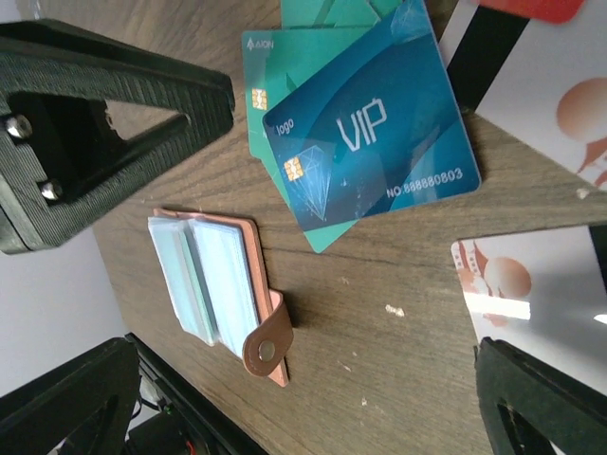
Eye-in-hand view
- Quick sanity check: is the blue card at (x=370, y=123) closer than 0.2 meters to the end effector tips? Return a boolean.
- True
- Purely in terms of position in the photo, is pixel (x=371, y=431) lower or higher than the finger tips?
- Lower
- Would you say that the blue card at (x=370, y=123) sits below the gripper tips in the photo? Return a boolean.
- False
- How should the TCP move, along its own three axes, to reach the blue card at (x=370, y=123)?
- Right by 0.020 meters; up by 0.051 meters; forward by 0.051 meters
